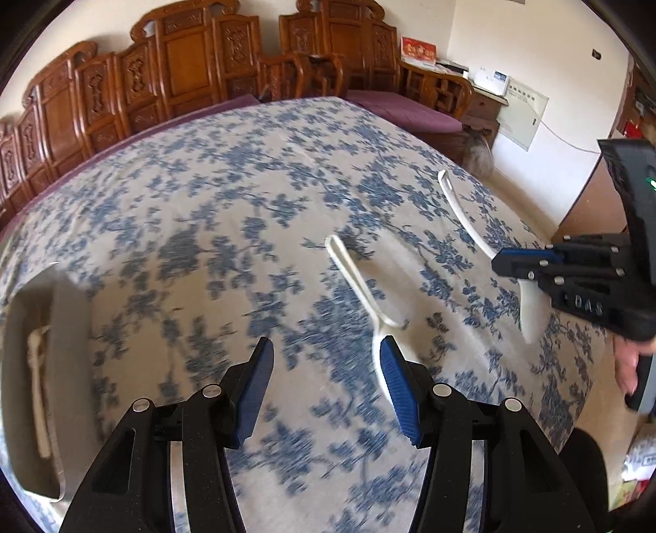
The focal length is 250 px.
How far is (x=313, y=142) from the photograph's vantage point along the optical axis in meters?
0.36

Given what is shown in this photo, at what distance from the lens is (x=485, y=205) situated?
11.64 inches

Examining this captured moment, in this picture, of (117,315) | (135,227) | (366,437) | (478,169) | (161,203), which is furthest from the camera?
(478,169)

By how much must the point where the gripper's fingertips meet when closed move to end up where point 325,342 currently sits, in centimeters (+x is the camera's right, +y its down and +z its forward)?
(-0.1, 0.9, 4.1)

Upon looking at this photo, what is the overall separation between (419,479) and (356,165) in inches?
13.62

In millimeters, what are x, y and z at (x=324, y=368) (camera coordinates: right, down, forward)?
(-2, 59, 160)

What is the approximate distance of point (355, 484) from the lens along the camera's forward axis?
114 mm

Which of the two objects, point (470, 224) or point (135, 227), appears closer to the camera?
point (470, 224)

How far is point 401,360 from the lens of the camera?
96 mm

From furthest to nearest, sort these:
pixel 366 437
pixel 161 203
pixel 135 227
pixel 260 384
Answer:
pixel 161 203, pixel 135 227, pixel 366 437, pixel 260 384

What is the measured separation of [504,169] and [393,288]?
1.74 meters

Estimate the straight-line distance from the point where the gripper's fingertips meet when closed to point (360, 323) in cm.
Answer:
5.7

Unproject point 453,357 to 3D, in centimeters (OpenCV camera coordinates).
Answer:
(9.5, 5.9, 16.7)

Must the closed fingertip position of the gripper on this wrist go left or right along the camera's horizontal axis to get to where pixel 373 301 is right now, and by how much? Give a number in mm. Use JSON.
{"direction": "right", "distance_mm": 35}

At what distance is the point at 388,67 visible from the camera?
1042 mm

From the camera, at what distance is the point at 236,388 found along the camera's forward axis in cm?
7.9

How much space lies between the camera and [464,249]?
0.24m

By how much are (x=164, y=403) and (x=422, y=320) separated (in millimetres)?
203

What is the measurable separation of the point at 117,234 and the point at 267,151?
0.24m

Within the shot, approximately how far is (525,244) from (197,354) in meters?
0.38

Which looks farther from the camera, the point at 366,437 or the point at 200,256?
the point at 200,256

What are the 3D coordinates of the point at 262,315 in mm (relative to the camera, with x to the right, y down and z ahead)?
(-48, 27, 181)

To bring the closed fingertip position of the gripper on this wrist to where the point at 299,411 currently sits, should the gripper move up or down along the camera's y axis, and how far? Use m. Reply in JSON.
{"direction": "down", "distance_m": 0.048}

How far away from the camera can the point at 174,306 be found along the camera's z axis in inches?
7.01

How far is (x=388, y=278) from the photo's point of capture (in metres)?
0.21

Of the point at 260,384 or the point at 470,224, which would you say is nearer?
the point at 260,384

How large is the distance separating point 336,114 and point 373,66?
1035mm
